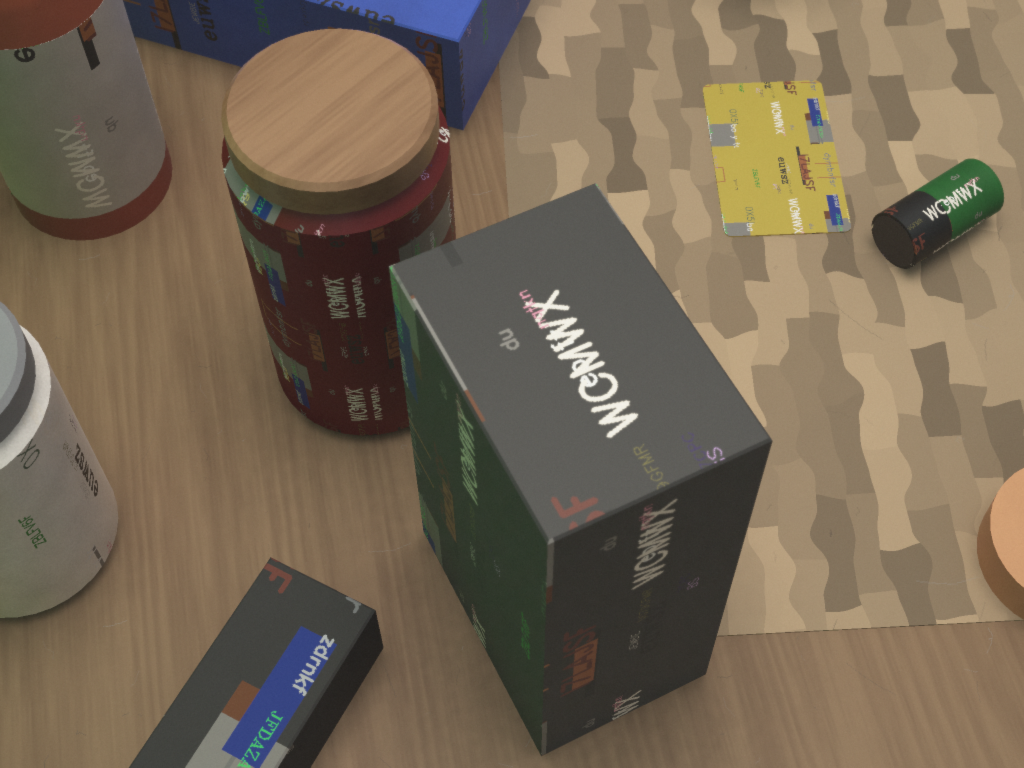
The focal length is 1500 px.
From the lens, the box at pixel (574, 460) is about 384 mm away.
The straight-line distance between the jar at pixel (336, 211) and the battery at pixel (937, 213) is 268 mm.
The z-distance from the camera to the battery at pixel (937, 213) is 607 mm.
distance from the box at pixel (574, 460) to the card at pixel (775, 159) is roughly 310 mm
In the real scene, the surface at (584, 321) and the surface at (512, 318) are separated by 20 mm, point to point.
The range offset of the card at pixel (775, 159) beyond the jar at pixel (336, 211) is 189 mm.
Measured from the camera, the surface at (511, 711) is 525 mm away.
The distance from the surface at (56, 211) to the surface at (432, 467) is 233 mm.
